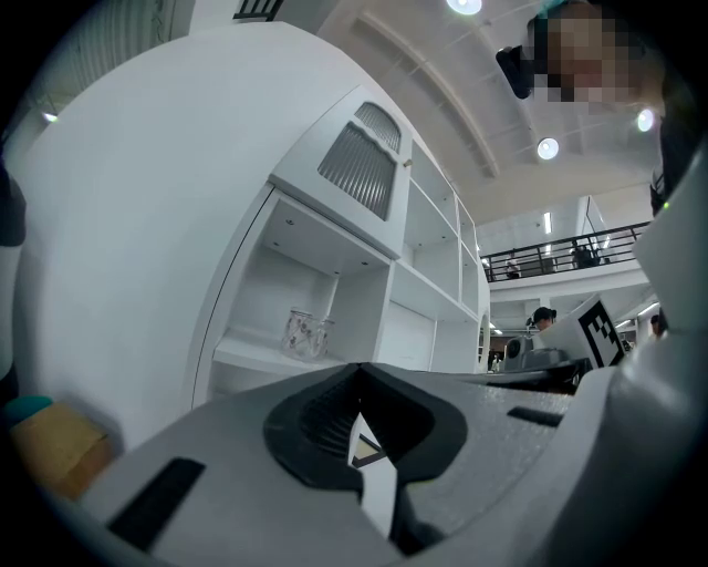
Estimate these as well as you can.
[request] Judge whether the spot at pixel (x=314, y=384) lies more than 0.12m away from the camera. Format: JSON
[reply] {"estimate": false}
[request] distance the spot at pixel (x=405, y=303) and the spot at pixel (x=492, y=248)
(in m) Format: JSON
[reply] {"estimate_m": 4.774}
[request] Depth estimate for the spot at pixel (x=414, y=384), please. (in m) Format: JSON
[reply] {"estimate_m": 0.073}
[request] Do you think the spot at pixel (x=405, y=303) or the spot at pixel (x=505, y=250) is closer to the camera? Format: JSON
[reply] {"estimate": "spot at pixel (x=405, y=303)"}
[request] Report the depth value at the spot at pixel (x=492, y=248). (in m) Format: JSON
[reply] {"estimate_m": 3.781}
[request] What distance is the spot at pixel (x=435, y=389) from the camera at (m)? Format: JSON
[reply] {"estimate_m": 0.067}
